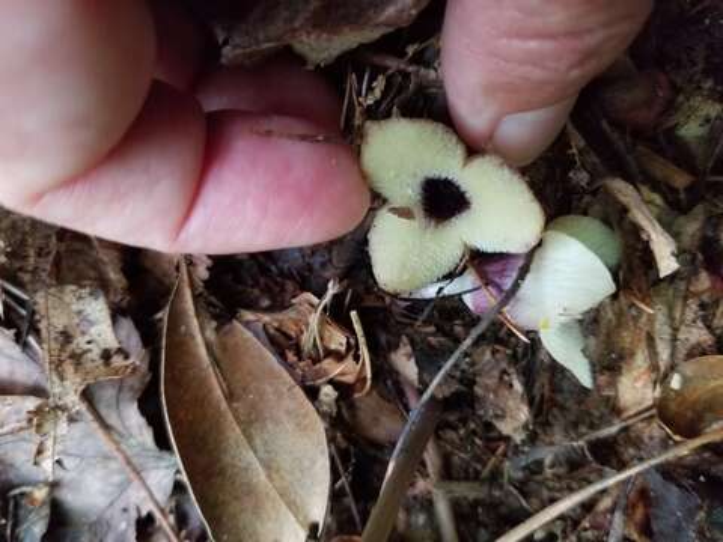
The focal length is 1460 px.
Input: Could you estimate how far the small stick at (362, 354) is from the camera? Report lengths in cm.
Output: 21.9
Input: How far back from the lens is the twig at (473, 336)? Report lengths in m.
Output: 0.202
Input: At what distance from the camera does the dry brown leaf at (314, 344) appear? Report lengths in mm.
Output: 220
